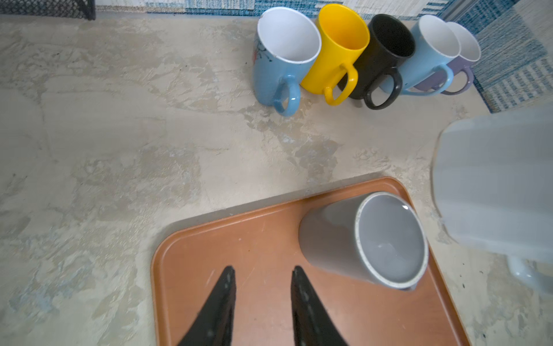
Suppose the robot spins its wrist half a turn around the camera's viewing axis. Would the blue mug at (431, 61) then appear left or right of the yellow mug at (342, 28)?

Left.

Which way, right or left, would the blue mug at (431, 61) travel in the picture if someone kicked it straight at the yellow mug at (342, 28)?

Left.

